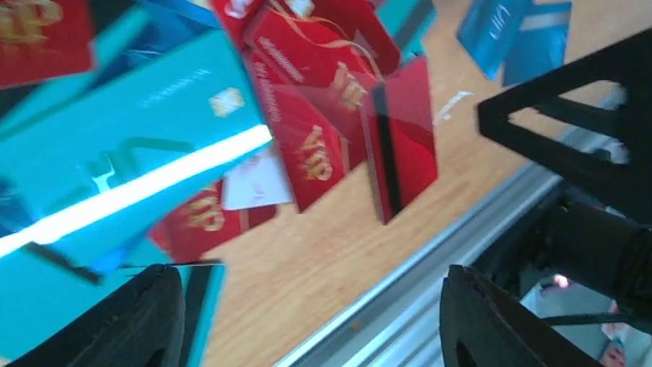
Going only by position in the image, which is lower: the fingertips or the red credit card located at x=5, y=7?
The fingertips.
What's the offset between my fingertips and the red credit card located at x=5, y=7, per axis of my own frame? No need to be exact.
Left by 9 cm, up by 4 cm, forward by 7 cm.
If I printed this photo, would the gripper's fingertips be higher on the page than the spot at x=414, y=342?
Yes.
